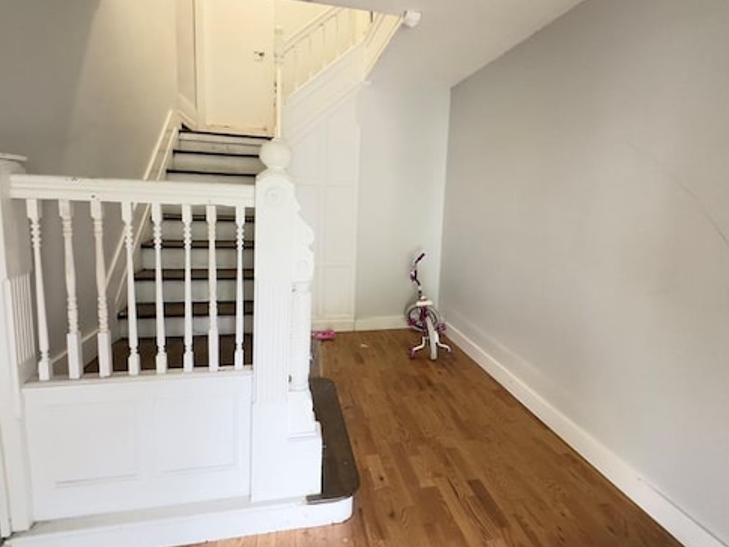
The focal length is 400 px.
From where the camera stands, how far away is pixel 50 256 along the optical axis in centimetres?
178

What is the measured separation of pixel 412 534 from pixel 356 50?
322 centimetres

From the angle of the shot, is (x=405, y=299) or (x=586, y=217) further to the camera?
(x=405, y=299)

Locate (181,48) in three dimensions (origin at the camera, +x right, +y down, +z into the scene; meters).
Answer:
(-1.77, -2.18, 3.78)

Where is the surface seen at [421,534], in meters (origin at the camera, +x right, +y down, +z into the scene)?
(0.21, 0.94, 1.51)

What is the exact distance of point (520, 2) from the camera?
1896mm

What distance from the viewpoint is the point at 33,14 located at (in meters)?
1.46

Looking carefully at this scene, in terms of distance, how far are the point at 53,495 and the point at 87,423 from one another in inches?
10.6

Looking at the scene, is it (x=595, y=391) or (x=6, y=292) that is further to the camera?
(x=595, y=391)

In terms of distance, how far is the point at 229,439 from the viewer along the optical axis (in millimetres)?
1497

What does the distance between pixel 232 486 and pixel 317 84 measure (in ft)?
9.27

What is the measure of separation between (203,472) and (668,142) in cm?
212

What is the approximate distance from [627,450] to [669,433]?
24cm

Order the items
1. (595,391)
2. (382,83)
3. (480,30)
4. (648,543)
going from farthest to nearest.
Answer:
(382,83)
(480,30)
(595,391)
(648,543)

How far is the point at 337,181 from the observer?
3.36m

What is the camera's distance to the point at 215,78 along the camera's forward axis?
4.53 meters

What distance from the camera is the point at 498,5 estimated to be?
1944 mm

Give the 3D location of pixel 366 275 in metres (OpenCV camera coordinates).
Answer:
(0.02, 0.01, 3.59)

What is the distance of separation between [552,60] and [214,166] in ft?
8.90

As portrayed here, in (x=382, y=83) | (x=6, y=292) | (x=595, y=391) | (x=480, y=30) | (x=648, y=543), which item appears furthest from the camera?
(x=382, y=83)

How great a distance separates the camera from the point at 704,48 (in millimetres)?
1308

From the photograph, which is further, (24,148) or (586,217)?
(586,217)

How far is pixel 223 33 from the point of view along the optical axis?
14.6ft
